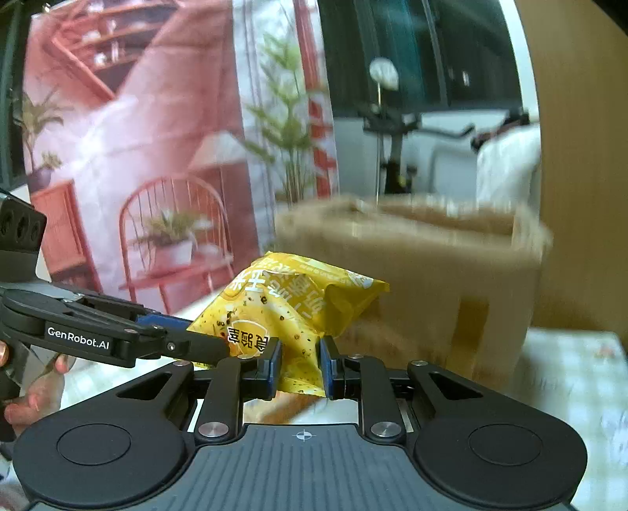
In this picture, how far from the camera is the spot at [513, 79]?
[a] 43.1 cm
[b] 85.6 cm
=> [b] 85.6 cm
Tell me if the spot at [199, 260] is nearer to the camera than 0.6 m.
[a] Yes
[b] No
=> [b] No
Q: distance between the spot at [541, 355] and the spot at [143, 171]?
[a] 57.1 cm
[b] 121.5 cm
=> [b] 121.5 cm
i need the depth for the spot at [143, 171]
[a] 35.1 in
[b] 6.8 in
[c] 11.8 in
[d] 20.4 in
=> [a] 35.1 in
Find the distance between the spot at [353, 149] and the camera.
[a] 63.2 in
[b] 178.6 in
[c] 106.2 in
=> [a] 63.2 in
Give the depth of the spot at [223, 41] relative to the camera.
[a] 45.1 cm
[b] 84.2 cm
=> [b] 84.2 cm
